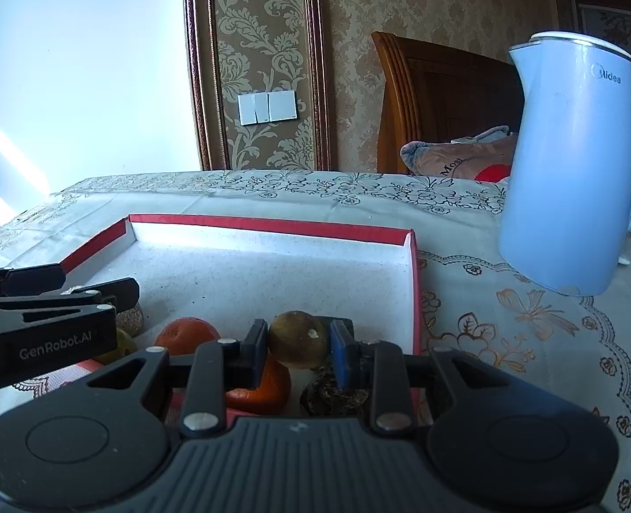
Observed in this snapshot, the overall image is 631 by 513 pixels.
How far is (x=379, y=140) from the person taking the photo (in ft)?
3.772

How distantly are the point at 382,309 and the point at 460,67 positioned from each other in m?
1.351

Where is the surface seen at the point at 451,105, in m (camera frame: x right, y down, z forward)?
(0.553, -0.594, 1.136)

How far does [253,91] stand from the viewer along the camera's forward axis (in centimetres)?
84.9

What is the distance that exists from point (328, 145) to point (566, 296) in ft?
3.007

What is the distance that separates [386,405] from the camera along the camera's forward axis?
64mm

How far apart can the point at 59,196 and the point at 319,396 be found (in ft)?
2.509

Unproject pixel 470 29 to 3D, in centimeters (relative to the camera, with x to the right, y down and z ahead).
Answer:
(76.6, -107.4, 117.3)

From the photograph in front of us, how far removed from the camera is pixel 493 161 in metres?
0.956

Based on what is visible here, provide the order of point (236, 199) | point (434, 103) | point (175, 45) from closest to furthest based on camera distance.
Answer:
point (236, 199), point (175, 45), point (434, 103)

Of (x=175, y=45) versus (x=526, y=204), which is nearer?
(x=526, y=204)

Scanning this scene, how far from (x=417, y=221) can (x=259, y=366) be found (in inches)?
12.37

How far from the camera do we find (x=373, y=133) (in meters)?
1.156

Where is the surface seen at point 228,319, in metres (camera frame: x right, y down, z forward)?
(-0.065, 0.048, 0.239)

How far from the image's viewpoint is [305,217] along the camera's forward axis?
1.295 feet

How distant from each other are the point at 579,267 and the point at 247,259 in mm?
319

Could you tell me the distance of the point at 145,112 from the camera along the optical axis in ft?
2.534

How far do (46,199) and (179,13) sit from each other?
609 millimetres

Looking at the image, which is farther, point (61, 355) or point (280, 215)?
point (280, 215)

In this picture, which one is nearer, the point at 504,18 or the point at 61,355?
the point at 61,355

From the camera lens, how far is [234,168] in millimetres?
923

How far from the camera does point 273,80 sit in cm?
86.1

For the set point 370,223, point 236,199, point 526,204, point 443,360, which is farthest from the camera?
point 236,199
